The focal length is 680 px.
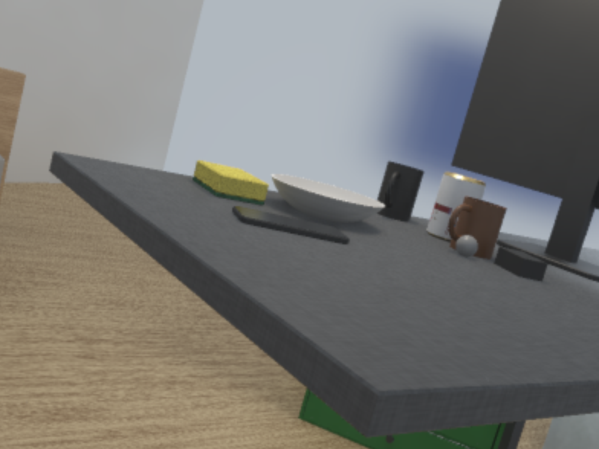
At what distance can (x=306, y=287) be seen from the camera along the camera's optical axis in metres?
0.59

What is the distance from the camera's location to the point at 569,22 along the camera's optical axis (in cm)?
127.9

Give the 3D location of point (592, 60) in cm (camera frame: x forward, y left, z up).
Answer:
(123.9, -54.5, 30.6)

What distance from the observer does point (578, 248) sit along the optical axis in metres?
1.21

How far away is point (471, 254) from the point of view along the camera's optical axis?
995mm

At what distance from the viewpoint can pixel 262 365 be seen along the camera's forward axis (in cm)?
274.6

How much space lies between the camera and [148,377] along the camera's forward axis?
93.90 inches

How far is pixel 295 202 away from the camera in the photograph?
98.2cm

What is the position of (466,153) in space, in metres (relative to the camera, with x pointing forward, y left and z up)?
(1.424, -0.353, 0.150)

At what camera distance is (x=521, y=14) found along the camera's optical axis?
135.5 centimetres

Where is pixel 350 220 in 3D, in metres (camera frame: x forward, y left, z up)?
(0.995, -0.075, 0.006)

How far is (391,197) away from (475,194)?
167mm

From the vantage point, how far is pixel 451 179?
3.657ft
